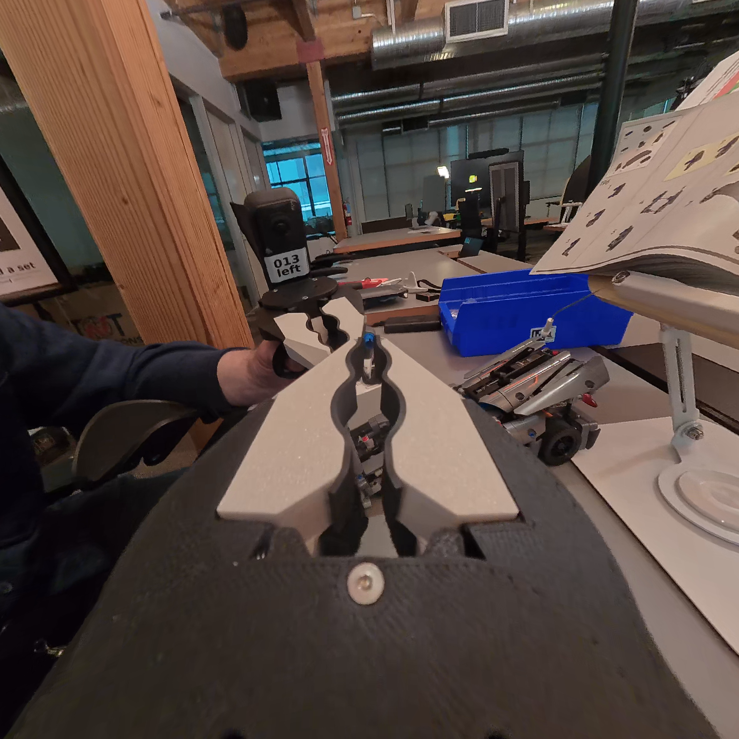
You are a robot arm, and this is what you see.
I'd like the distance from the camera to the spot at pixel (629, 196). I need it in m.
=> 0.324 metres.
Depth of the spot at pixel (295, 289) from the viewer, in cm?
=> 29.4 centimetres.
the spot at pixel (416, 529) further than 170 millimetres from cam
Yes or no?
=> No.
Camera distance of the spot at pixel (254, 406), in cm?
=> 42.7 centimetres.
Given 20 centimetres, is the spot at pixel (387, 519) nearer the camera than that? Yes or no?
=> No.
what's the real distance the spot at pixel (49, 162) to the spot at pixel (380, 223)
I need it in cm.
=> 354.3 centimetres.
